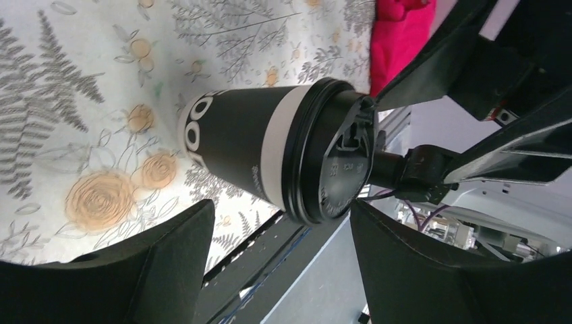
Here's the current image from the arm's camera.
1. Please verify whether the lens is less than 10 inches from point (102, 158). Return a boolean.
True
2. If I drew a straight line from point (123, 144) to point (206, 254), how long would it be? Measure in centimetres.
10.1 centimetres.
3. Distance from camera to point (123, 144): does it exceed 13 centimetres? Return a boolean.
True
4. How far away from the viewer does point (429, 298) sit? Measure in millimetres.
69 millimetres.
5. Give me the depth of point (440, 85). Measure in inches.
8.9 inches.
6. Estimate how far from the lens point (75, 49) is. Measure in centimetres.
15.5 centimetres.
